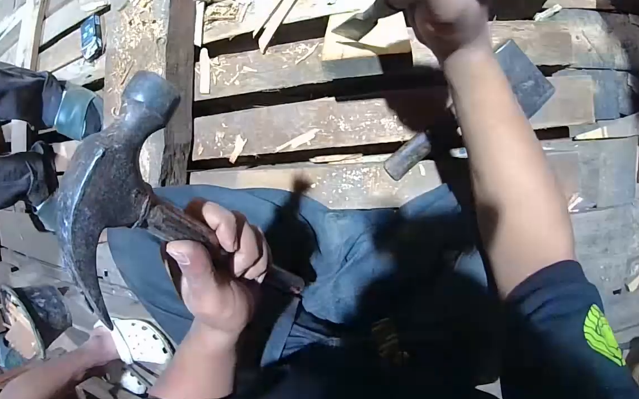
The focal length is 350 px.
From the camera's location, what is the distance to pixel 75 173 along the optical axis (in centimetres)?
12.0

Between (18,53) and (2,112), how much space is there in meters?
0.44

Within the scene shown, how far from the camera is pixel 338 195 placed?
51.2 centimetres

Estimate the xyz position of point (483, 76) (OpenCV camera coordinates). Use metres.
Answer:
(0.119, -0.084, 0.216)

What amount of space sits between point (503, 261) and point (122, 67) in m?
0.59

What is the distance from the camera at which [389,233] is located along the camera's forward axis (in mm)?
459

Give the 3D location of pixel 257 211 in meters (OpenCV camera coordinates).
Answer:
(-0.088, 0.018, 0.489)

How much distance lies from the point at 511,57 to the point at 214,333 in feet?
1.53

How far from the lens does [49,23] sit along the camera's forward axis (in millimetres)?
611

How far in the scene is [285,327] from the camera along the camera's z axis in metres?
0.45

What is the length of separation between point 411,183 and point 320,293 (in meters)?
0.21

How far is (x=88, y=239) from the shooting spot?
5.04 inches

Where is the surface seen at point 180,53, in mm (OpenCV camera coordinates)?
(-225, -230, 487)

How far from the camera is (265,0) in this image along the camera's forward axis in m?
0.47

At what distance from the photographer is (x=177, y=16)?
0.46 m

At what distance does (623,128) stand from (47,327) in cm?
142.1

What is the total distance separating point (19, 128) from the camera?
67.3 centimetres
